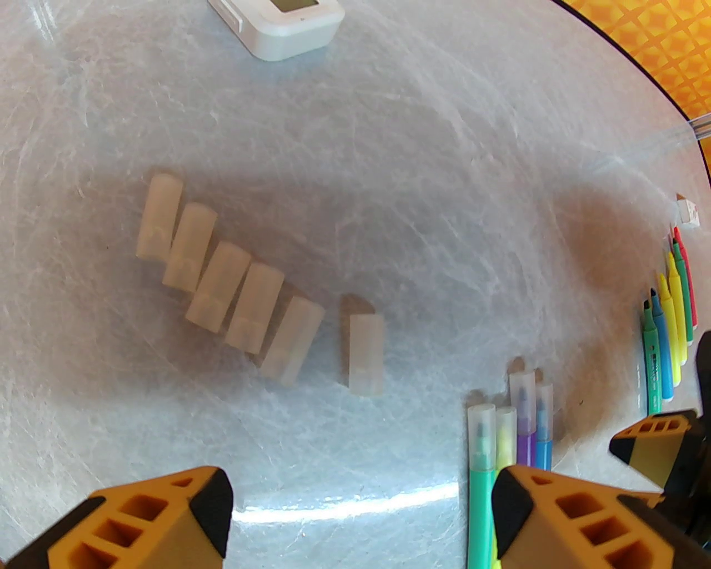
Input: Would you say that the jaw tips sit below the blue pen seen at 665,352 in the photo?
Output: Yes.
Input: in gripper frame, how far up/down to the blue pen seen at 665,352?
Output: 75 millimeters down.
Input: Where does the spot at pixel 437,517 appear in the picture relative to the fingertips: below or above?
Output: Below.
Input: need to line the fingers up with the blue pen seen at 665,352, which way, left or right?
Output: Right.
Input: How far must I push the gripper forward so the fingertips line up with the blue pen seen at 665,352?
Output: 125 millimeters.
